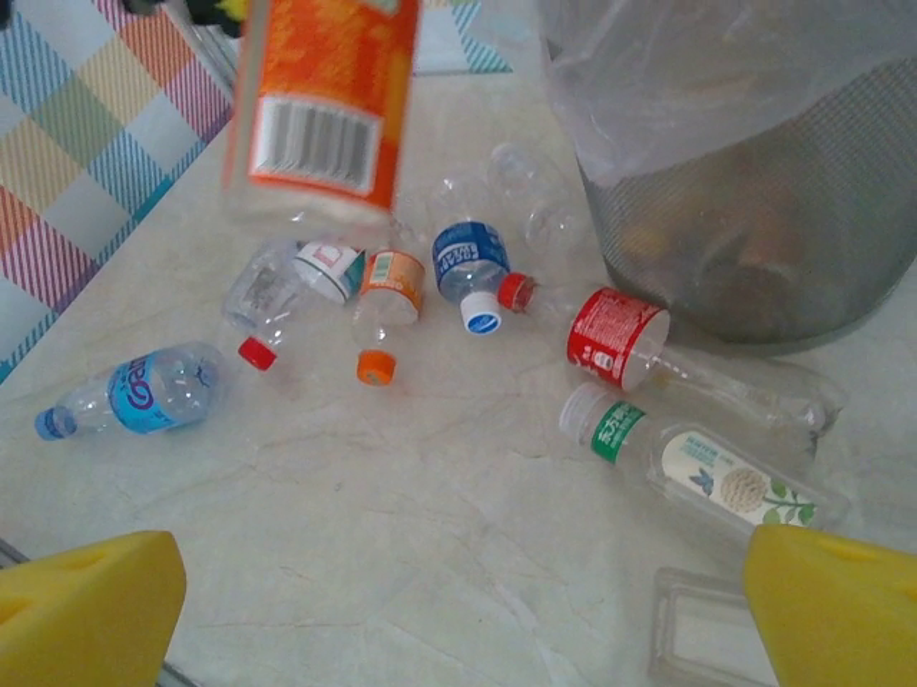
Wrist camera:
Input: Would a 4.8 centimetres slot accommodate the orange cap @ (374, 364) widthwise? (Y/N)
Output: Y
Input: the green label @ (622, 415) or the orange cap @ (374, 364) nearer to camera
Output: The green label
